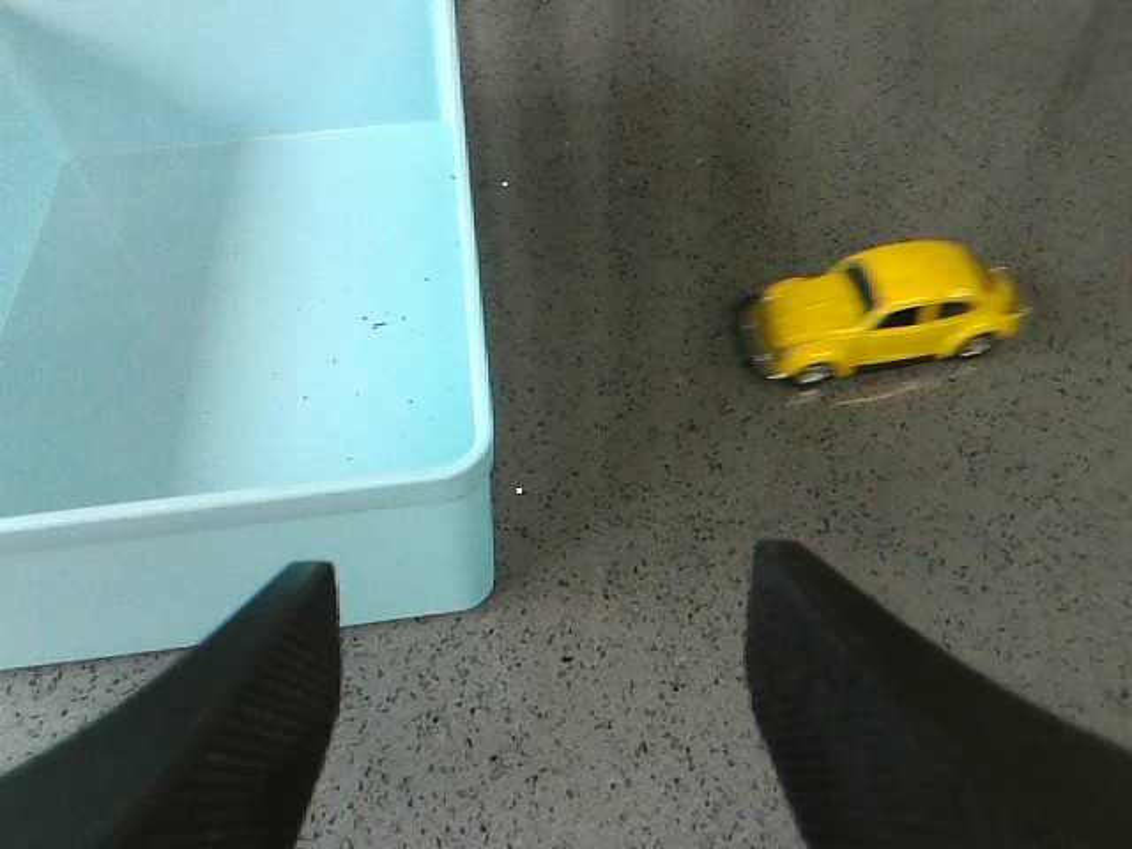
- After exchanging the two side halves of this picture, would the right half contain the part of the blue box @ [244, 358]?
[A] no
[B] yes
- B
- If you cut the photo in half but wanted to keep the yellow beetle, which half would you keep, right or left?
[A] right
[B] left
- A
